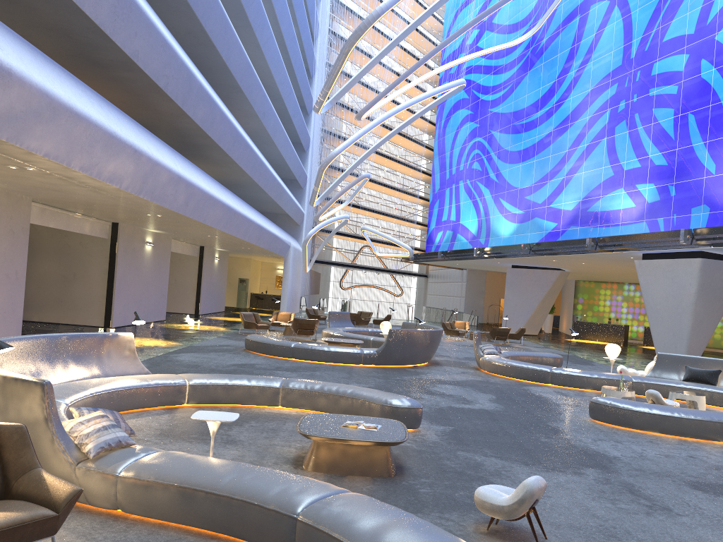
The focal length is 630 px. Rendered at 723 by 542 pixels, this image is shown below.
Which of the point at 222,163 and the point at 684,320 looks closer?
the point at 684,320

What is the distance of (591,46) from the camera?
94.7ft

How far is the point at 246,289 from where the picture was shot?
4312 centimetres

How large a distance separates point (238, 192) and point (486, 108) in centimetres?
1609

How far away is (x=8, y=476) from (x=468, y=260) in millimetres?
36151

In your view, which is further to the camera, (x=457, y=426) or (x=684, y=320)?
(x=684, y=320)

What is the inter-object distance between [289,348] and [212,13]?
9271 mm

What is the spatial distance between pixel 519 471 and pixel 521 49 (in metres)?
32.8

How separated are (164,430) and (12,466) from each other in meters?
3.37

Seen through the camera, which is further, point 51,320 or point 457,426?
point 51,320

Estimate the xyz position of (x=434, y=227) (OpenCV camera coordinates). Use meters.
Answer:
(5.23, -4.64, 44.80)

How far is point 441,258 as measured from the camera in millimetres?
39310

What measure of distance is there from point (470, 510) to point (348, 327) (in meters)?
18.5

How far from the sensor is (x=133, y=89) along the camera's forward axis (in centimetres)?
1674

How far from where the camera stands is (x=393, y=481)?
6.21 metres

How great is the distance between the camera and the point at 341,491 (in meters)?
4.53

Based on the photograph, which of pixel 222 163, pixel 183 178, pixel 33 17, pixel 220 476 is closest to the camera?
pixel 220 476

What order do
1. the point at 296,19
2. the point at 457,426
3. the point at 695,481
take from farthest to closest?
the point at 296,19 → the point at 457,426 → the point at 695,481

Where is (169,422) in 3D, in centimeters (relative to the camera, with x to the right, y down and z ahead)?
(-244, 165, 795)

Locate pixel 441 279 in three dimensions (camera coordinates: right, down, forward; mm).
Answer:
(7536, -1247, 58850)

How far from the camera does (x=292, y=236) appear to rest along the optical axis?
43655 millimetres

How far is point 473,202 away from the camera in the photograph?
39.2 m

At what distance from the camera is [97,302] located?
20358 millimetres
